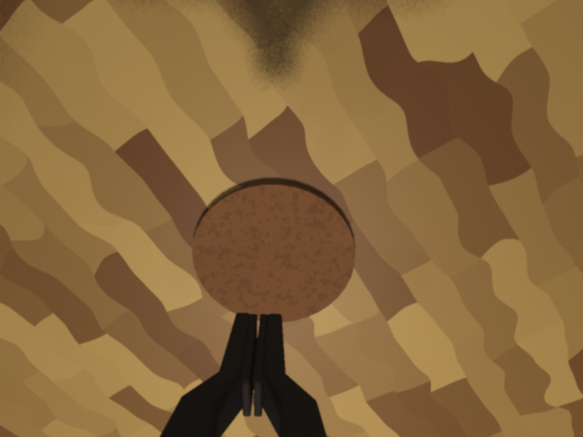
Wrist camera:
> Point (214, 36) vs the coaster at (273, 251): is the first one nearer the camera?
Yes.
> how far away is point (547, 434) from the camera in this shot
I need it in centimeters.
About 35.1 cm.
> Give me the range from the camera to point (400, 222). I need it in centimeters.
About 26.1 cm.
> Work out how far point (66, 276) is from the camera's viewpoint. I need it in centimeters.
About 28.1 cm.
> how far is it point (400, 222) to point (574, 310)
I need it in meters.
About 0.144 m.
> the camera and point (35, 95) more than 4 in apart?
Yes.
